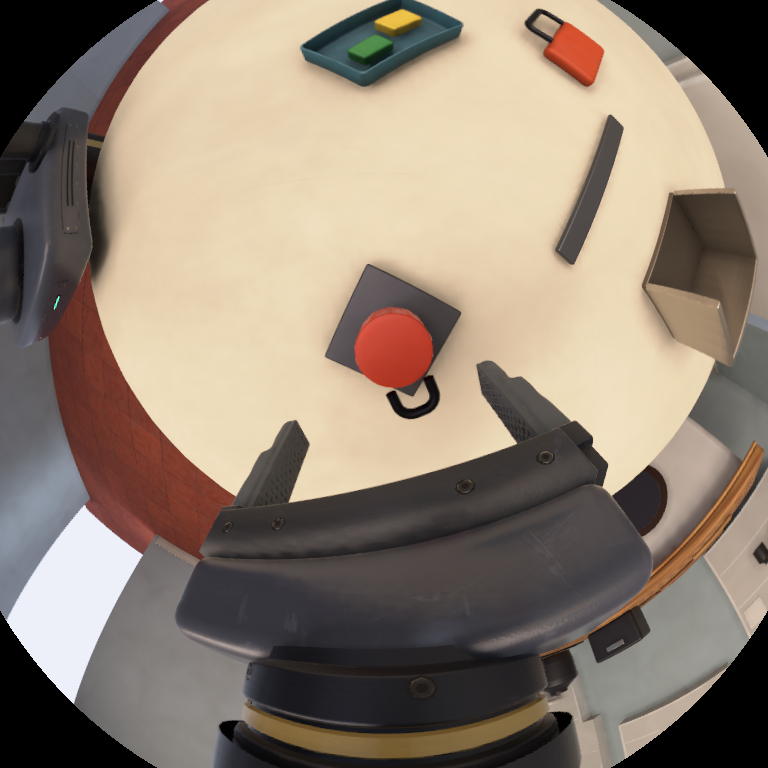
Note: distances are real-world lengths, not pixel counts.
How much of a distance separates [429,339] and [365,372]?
48 mm

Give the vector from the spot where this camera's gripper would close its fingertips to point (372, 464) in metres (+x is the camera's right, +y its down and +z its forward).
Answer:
(-0.015, 0.080, 0.148)

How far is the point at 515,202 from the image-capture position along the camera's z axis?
7.45 inches

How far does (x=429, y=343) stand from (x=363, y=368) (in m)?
0.047

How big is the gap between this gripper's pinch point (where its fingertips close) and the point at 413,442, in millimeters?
148

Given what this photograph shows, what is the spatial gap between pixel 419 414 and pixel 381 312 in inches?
3.00

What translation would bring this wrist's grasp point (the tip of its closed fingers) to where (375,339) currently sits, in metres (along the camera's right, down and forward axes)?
(-0.007, -0.042, 0.017)

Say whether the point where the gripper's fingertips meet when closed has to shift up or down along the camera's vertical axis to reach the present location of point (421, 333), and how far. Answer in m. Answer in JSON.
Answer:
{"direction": "up", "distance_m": 0.046}

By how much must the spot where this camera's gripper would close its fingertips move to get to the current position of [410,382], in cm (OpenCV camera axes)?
(1.6, -1.5, 2.9)

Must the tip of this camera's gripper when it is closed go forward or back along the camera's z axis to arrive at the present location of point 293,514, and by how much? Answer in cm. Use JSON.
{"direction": "back", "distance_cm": 9.0}

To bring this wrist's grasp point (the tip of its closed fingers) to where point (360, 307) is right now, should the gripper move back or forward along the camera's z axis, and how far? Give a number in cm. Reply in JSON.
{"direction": "forward", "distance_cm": 6.0}

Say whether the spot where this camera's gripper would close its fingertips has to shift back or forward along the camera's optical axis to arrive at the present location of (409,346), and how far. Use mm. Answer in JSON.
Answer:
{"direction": "forward", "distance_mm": 19}

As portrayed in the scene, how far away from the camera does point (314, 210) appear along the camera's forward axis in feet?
0.647

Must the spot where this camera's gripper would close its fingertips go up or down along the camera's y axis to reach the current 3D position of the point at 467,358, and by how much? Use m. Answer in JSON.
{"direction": "up", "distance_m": 0.038}

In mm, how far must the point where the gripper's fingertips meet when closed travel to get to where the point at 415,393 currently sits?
115

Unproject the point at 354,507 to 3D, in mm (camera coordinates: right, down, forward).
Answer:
(-7, 31, 62)

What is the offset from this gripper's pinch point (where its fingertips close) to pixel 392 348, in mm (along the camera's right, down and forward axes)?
(4, -37, 19)

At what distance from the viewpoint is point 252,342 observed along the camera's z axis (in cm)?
24.5

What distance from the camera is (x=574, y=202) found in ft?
0.596

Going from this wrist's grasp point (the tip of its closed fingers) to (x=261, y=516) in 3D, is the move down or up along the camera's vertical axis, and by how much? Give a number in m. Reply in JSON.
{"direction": "down", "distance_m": 0.026}
